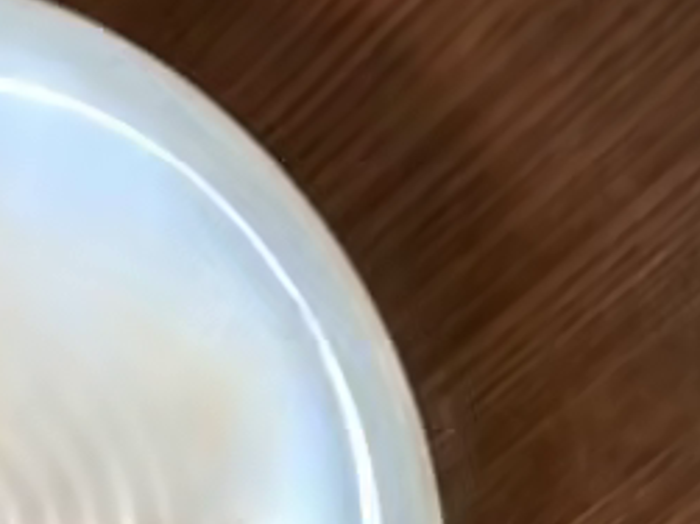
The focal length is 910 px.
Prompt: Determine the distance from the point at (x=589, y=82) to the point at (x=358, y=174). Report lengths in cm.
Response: That's roughly 4.1 cm.

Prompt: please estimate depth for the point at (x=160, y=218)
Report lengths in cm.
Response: I'd say 15.5 cm.

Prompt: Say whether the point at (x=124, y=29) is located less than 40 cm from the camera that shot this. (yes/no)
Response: yes

